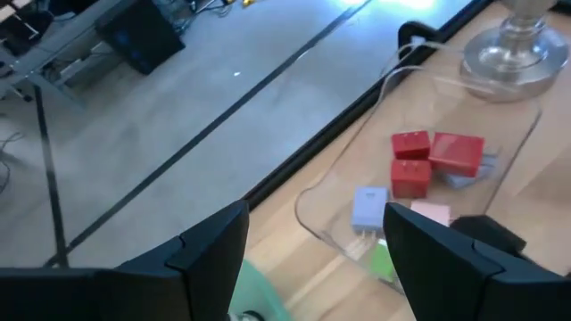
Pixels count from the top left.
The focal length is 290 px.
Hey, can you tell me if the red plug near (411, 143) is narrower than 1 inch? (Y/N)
N
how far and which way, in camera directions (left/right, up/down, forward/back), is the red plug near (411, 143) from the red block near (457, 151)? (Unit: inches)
1.8 to the left, 0.4 up, 0.9 forward
